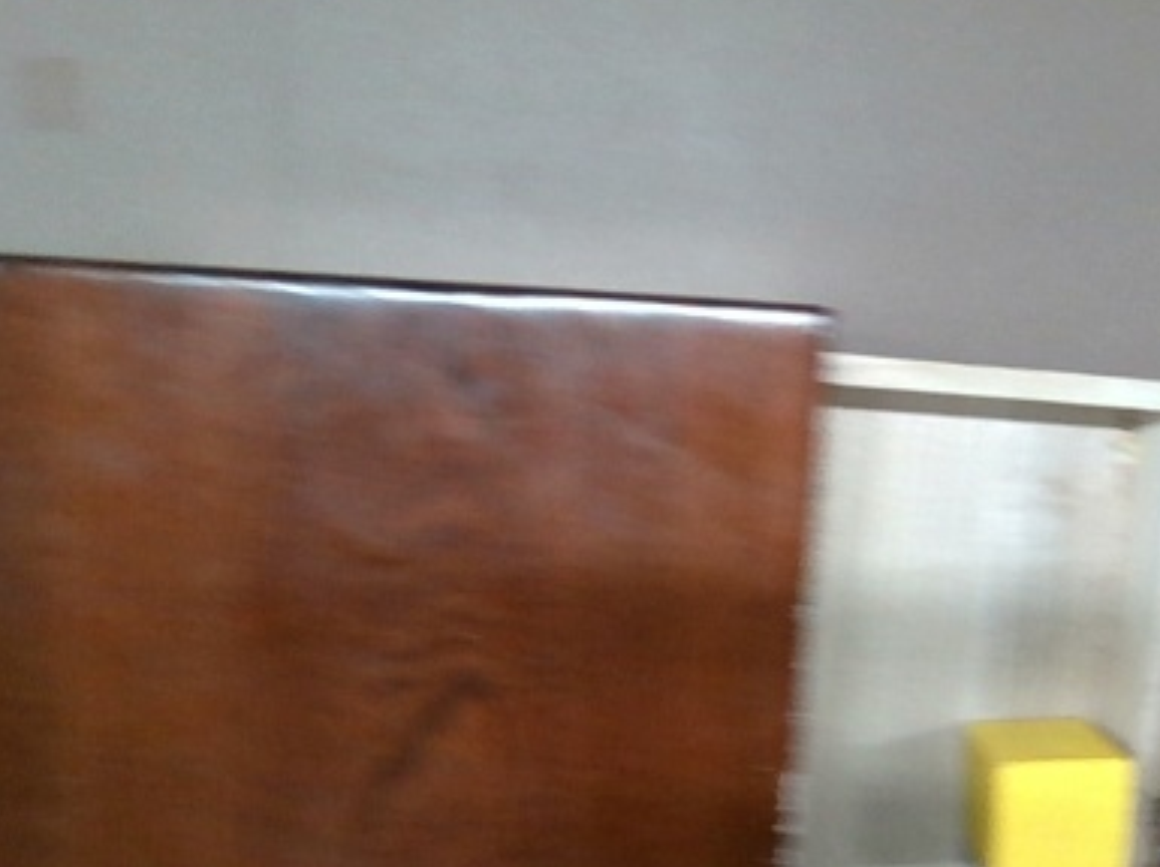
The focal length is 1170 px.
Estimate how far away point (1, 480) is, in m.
0.33
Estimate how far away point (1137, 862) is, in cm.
43.1
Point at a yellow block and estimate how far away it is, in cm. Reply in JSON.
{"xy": [1050, 799], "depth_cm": 42.1}
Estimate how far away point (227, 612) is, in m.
0.34
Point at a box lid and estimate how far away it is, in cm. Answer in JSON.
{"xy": [357, 763], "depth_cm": 35.1}
